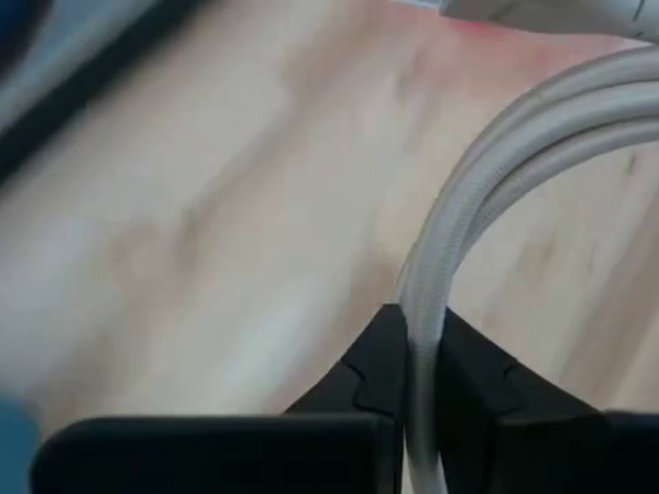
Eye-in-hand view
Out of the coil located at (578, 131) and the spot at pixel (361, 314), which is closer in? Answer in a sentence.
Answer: Between the coil located at (578, 131) and the spot at pixel (361, 314), the one more in the foreground is the coil located at (578, 131).
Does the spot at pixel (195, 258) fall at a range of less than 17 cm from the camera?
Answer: No.
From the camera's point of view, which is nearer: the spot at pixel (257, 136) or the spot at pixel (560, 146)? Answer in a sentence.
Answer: Out of the spot at pixel (257, 136) and the spot at pixel (560, 146), closest to the camera is the spot at pixel (560, 146).
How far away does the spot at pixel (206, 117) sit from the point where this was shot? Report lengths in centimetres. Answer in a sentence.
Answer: The camera is separated from the spot at pixel (206, 117) by 29.2 cm.
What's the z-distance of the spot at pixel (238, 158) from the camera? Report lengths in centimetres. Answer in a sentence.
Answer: By my estimate, the spot at pixel (238, 158) is 28.3 cm from the camera.
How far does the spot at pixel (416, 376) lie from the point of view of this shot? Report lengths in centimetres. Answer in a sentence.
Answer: The picture puts the spot at pixel (416, 376) at a depth of 8.6 cm.
